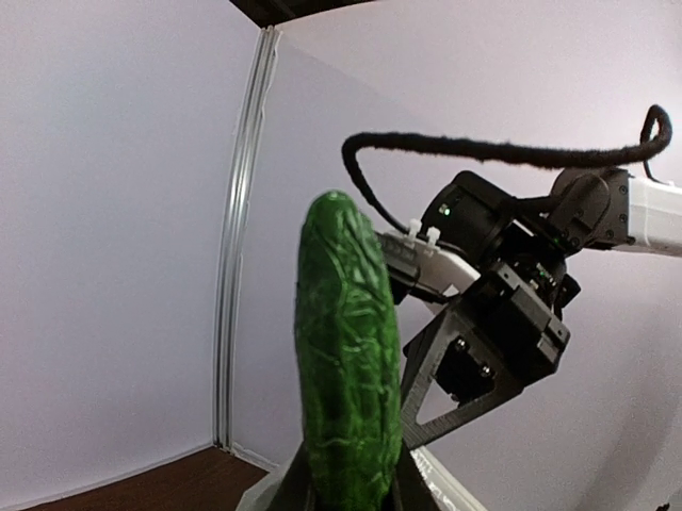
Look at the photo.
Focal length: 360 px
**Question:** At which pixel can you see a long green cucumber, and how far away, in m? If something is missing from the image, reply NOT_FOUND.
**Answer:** <346, 373>, 0.06 metres

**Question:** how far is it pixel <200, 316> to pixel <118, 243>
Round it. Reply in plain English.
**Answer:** Pixel <200, 316> and pixel <118, 243> sit about 0.23 metres from each other.

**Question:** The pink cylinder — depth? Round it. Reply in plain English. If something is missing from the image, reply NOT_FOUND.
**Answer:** NOT_FOUND

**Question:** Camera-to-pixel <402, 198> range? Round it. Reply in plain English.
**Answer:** Pixel <402, 198> sits 0.57 metres from the camera.

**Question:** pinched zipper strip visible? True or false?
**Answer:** False.

